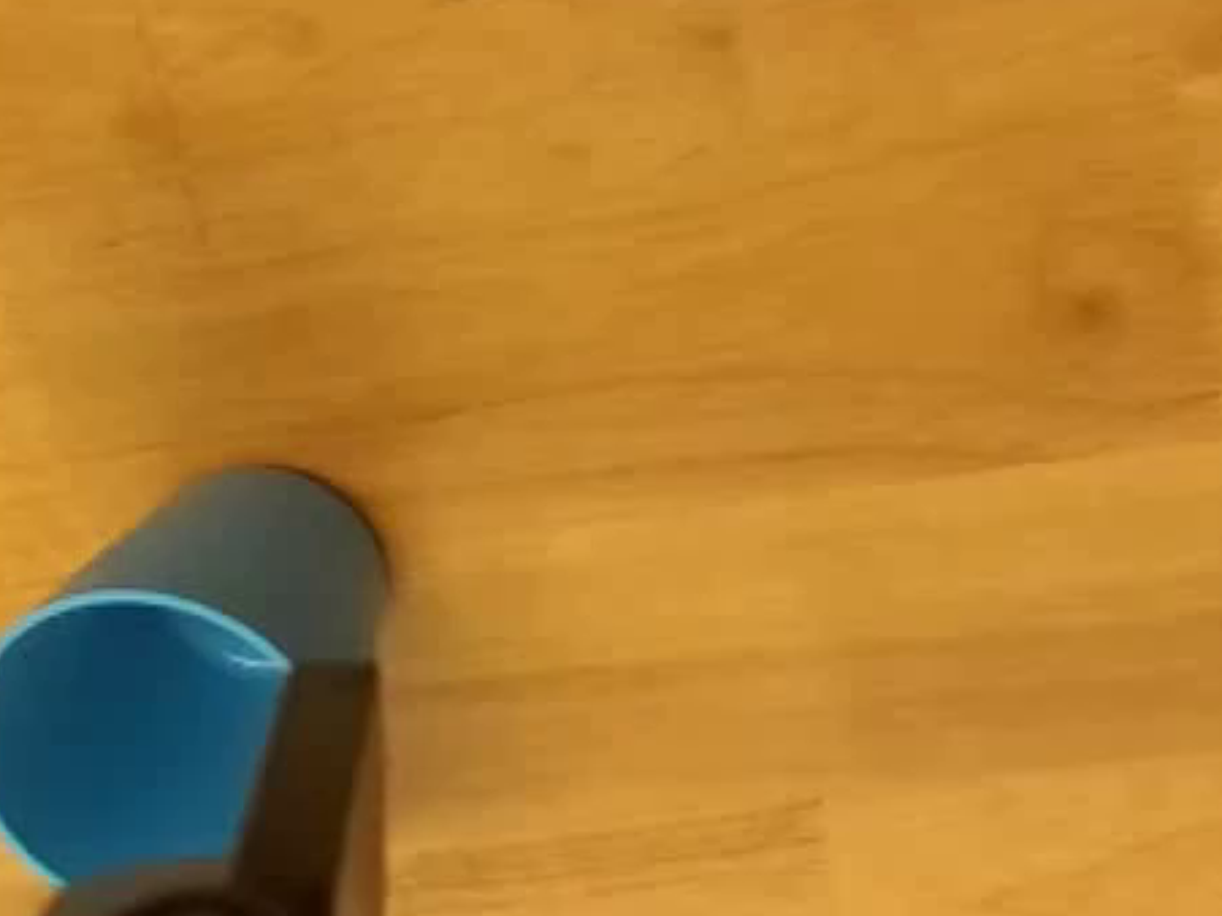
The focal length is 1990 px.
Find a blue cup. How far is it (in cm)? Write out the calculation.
Location: (237, 597)
Endpoints: (13, 848), (354, 507)
Span in the image = √((354 - 13)² + (848 - 507)²) = 482 px
Real span ≈ 10.1 cm
Distance from the camera = focal length · real span / span in the image = 1990 · 10.1 / 482 = 41.7 cm
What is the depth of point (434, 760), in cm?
47.6
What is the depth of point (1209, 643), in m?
0.433
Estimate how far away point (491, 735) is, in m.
0.470
